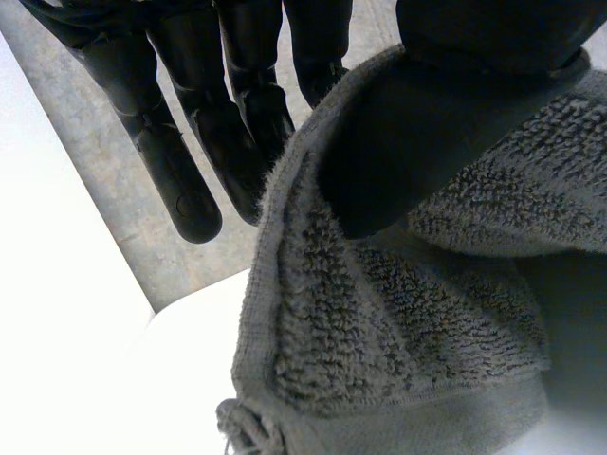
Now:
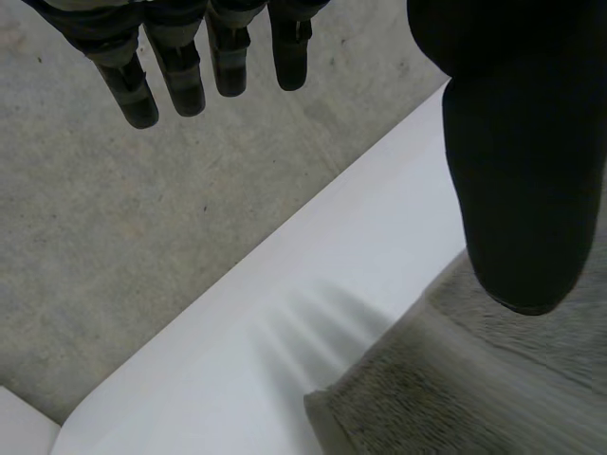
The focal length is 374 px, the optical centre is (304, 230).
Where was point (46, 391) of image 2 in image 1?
[154, 284]
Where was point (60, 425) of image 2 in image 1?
[156, 313]
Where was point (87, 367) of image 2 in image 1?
[186, 277]
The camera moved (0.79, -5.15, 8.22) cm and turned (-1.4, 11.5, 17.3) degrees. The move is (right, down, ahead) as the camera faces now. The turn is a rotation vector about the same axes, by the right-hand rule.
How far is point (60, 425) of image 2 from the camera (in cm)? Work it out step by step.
In image 1: (156, 313)
Lens distortion: small
With the camera's turn undone = (156, 313) rotated by (1.4, -11.5, -17.3) degrees = (98, 367)
Shift in y = 367 − 425 = -58 px
Pixels from centre = 367 − 230 = 137 px
Depth = (focal length × move down − pixels from centre × move ahead) ÷ shift = (374 × (-5.15) − 137 × 8.22) ÷ (-58) = (-1926.1 − 1126.14) ÷ (-58) = -3052.24 ÷ (-58) = 52.6 cm
